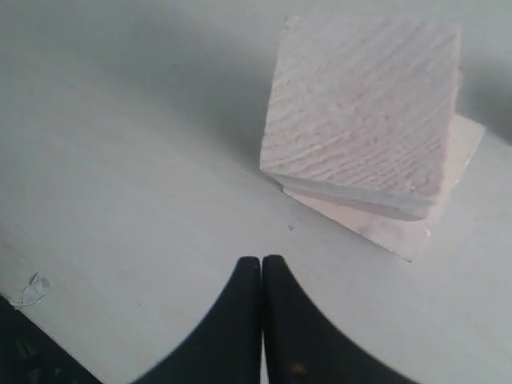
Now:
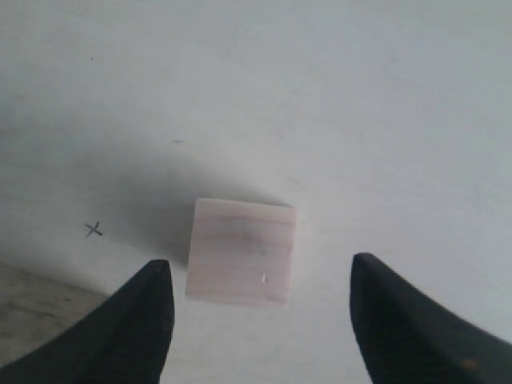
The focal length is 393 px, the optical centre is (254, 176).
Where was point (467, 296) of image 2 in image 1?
out of view
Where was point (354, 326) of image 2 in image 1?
on the gripper
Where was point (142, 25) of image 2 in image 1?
out of view
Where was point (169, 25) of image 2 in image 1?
out of view
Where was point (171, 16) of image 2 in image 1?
out of view
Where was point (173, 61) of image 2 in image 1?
out of view
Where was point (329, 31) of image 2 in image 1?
out of view
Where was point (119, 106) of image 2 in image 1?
[469, 23]
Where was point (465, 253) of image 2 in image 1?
out of view
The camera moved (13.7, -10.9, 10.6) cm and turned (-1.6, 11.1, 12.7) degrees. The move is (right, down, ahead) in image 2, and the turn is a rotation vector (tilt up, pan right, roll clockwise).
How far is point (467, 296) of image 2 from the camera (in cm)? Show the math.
Match in image 1: out of view, so can't triangulate
Depth ≈ 18.3 cm
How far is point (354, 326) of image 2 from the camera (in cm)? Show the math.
Match in image 1: it moves with the camera, so can't triangulate
Depth ≈ 11.7 cm
